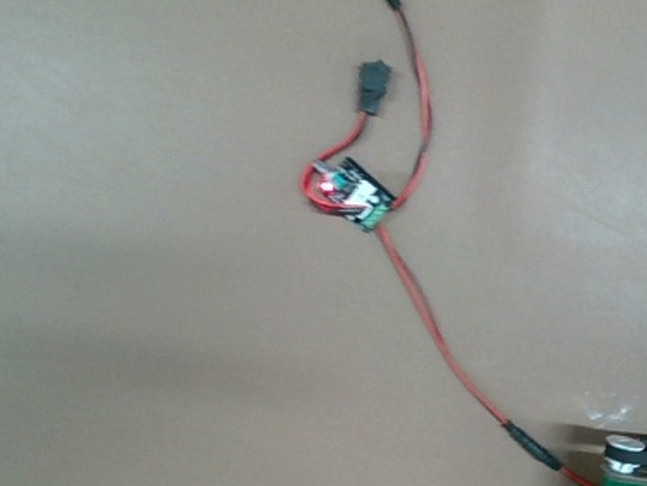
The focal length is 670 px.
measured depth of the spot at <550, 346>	20.2 in
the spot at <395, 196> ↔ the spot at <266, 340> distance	6.0 in
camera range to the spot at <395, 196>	20.3 in
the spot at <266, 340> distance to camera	20.9 in
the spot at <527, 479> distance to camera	20.5 in
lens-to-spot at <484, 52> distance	19.9 in
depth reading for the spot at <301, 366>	20.8 in
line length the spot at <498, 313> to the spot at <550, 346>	2.0 in
